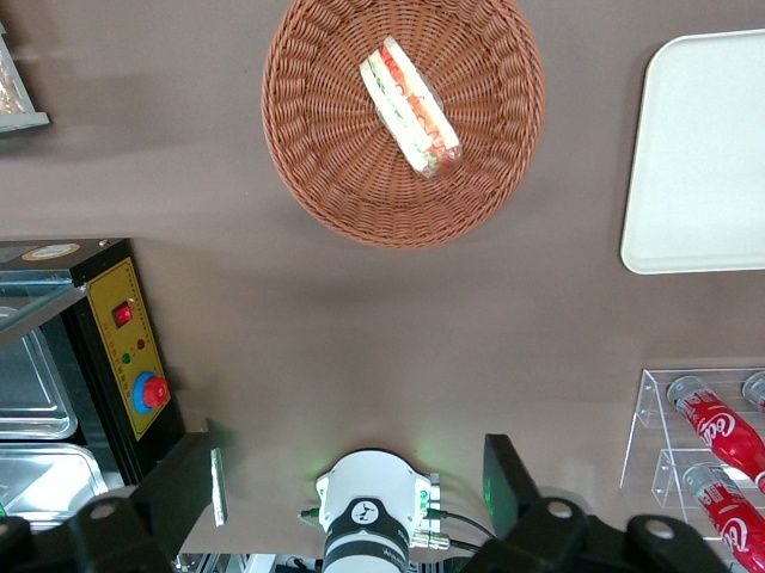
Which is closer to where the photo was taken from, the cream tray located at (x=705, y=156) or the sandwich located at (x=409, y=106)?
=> The sandwich sits closer.
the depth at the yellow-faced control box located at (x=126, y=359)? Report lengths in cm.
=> The yellow-faced control box located at (x=126, y=359) sits about 59.7 cm away.
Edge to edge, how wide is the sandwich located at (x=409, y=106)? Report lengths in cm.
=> Something like 5.2 cm.
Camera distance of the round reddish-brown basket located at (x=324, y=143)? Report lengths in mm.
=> Roughly 539 mm from the viewpoint.
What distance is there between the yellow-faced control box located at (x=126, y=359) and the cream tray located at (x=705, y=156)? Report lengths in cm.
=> The distance is about 74.8 cm.
